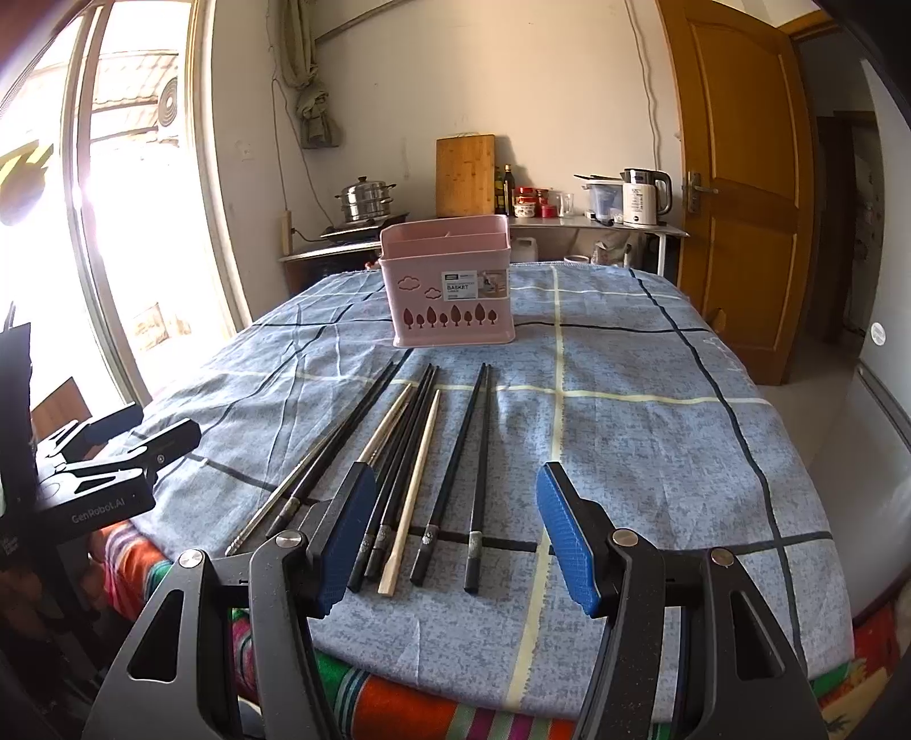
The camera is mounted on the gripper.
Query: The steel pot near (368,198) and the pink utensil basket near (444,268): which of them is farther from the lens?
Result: The steel pot is more distant.
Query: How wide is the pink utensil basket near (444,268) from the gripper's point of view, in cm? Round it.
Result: About 14 centimetres.
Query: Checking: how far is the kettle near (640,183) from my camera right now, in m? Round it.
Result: That's 1.03 metres.
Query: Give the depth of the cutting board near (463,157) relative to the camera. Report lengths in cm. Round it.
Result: 150 centimetres or so.
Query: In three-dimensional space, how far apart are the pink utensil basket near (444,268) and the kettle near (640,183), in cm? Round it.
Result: I get 116 centimetres.
